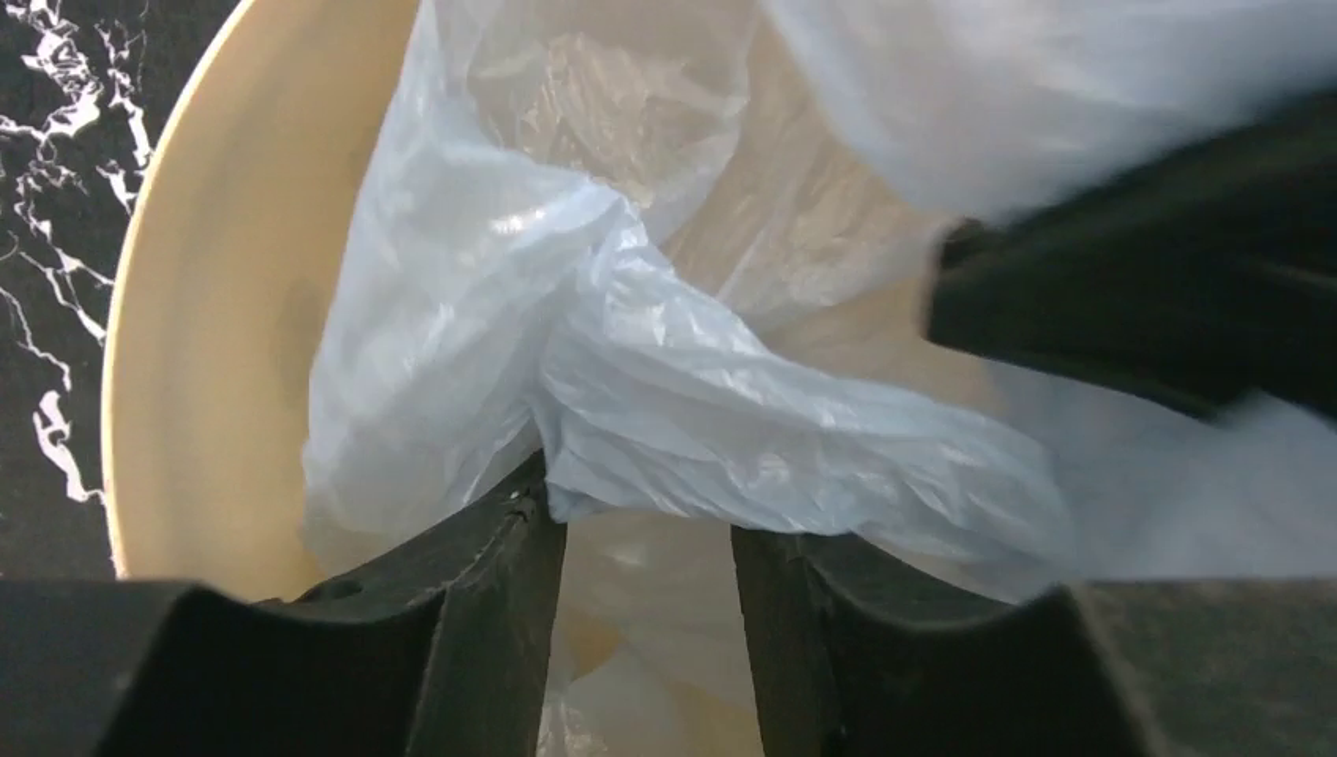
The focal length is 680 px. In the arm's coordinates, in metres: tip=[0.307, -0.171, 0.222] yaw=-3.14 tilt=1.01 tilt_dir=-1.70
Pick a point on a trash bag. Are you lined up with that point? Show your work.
Trash bag: pixel (628, 361)
Spot straight below the gripper: (645, 466)
Error right in the picture ≈ -0.012 m
Error up in the picture ≈ 0.016 m
Picture right, in the arm's axes = (cos(yaw), sin(yaw)) = (cos(-3.14), sin(-3.14)) = (-1.000, -0.002)
Picture up, in the arm's axes = (-sin(yaw), cos(yaw)) = (0.002, -1.000)
Move = error right × picture right + error up × picture up = -0.012 × (-1.000, -0.002) + 0.016 × (0.002, -1.000) = (0.012, -0.016) m
Target = tip + move = (0.307, -0.171) + (0.012, -0.016) = (0.319, -0.187) m
Distance to move = √(0.012² + (-0.016)²) = 0.02000 m
Lined up (within 0.02 m)? 0.02000 ≥ 0.02, so no
